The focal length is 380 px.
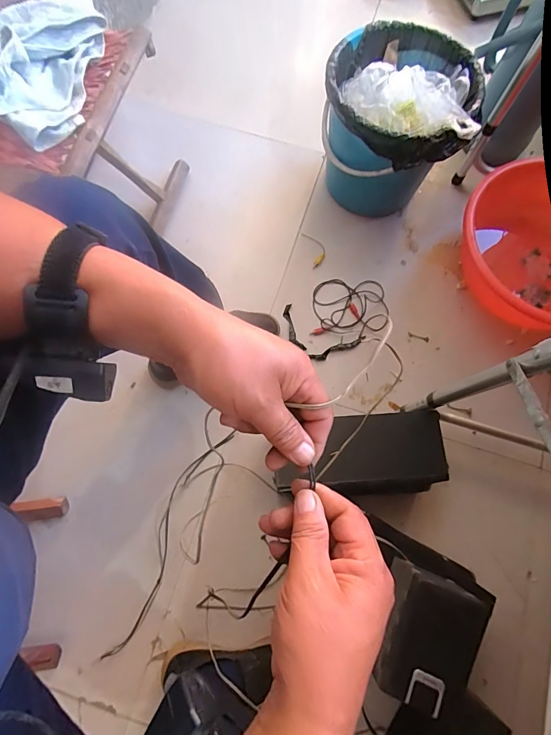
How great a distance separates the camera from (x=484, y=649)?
655mm

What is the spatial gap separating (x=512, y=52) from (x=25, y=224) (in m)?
0.921

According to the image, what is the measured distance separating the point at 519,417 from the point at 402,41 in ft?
2.369

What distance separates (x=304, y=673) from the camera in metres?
0.200

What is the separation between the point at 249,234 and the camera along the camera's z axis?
872 mm

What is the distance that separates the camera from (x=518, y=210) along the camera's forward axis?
2.659ft

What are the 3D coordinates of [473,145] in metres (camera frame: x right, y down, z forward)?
(0.415, -0.466, 0.795)

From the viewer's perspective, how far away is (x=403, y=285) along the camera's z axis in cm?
82.6

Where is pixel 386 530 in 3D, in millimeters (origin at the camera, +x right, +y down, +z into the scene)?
(178, 260, 605)

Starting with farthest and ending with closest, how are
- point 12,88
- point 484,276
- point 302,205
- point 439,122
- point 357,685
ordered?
point 302,205, point 484,276, point 439,122, point 12,88, point 357,685

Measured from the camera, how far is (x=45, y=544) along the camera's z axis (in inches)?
26.84

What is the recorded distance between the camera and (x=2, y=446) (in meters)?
0.327

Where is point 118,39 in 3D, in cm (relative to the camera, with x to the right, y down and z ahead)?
(-25.1, -52.5, 60.6)

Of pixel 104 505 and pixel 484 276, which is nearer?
pixel 104 505

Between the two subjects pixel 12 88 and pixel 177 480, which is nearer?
pixel 12 88

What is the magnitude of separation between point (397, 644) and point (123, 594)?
467mm

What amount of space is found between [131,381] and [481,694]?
32.52 inches

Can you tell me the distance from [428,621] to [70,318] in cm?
52.7

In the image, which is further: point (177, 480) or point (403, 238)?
point (403, 238)

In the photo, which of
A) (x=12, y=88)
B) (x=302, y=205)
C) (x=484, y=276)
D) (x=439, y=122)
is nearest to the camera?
(x=12, y=88)

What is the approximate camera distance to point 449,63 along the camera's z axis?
26.67 inches

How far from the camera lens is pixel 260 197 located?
882 mm

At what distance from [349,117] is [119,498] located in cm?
78.4
